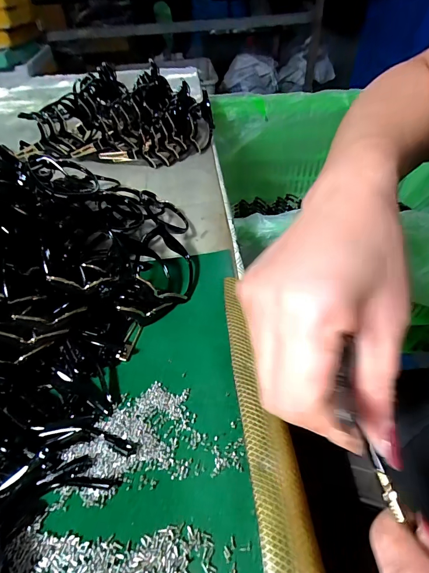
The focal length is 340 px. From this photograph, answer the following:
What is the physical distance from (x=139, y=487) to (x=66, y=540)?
4.5 centimetres

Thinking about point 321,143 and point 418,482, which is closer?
point 418,482

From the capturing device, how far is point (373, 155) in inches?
7.54

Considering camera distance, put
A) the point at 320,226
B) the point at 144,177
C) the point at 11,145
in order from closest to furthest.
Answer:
the point at 320,226, the point at 144,177, the point at 11,145

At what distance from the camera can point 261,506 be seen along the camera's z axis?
0.195 meters

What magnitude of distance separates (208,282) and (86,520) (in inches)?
7.69

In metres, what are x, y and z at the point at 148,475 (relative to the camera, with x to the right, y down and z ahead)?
(-0.041, 0.117, 0.210)

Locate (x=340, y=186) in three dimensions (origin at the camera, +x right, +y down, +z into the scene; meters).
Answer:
(0.066, -0.053, 0.179)

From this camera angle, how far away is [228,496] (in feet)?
0.661

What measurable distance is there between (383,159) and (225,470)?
206 millimetres

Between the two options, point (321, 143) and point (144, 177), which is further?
point (321, 143)

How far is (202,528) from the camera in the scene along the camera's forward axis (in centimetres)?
19.2

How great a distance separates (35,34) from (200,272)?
2702mm

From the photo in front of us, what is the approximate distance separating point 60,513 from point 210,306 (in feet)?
0.573

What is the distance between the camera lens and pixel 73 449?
221 mm

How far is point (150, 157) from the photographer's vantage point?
44.4cm

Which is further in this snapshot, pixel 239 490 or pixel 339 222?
pixel 239 490

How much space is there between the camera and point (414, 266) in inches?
18.20

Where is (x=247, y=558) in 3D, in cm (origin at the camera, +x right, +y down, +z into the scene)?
(1.8, 14.6, 18.3)

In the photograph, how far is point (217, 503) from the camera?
0.654 ft

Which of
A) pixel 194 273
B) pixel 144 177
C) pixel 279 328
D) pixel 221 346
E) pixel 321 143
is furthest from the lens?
pixel 321 143

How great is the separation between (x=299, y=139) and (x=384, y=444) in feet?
2.703

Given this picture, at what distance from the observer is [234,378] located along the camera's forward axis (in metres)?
0.251
